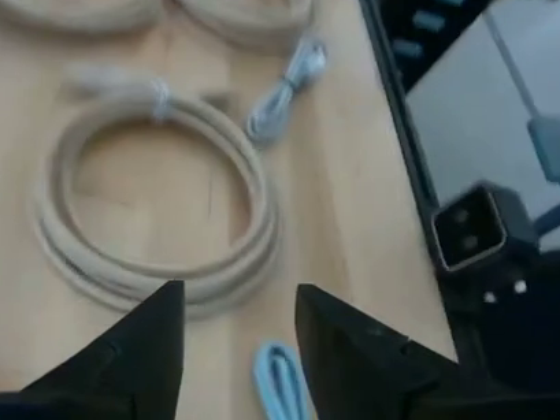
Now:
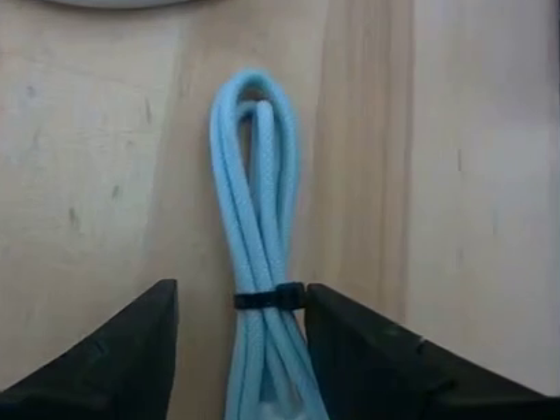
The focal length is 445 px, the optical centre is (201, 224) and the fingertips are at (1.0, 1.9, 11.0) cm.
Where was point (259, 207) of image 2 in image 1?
out of view
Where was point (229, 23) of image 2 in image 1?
[254, 315]
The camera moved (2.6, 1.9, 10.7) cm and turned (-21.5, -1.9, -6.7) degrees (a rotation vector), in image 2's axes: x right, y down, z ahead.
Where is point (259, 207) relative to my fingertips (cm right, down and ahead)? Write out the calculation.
In image 1: out of view, so can't triangulate
Depth by eye ≈ 11.2 cm
Right of the camera = (x - centre x) * depth / focal length = (259 - 201) * 11.2 / 445 = 1.5 cm
Down from the camera = (y - centre y) * depth / focal length = (207 - 224) * 11.2 / 445 = -0.4 cm
From the fingertips = (right, down, depth) - fingertips = (1.5, -0.4, 11.2) - (1.0, 1.9, 11.0) = (0.5, -2.3, 0.2) cm
Is that point where the fingertips would close? no
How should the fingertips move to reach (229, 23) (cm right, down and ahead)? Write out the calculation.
In image 1: (254, 315)
Lens distortion: small
With the camera's turn undone = (254, 315) rotated by (21.5, 1.9, 6.7) degrees = (268, 153)
Parallax in y = 153 - 23 = 130 px
Pixels from centre = 153 - 224 = -71 px
Depth = (focal length * move down - pixels from centre * move ahead) / parallax = (445 * 1.9 - (-71) * 10.7) / 130 = (845.5 - (-759.7)) / 130 = 1605.2 / 130 = 12.3 cm
Right of the camera = (x - centre x) * depth / focal length = (229 - 201) * 12.3 / 445 = 0.8 cm
Down from the camera = (y - centre y) * depth / focal length = (23 - 224) * 12.3 / 445 = -5.6 cm
From the fingertips = (right, down, depth) - fingertips = (0.8, -5.6, 12.3) - (1.0, 1.9, 11.0) = (-0.2, -7.5, 1.3) cm
Is that point where the fingertips would close? no
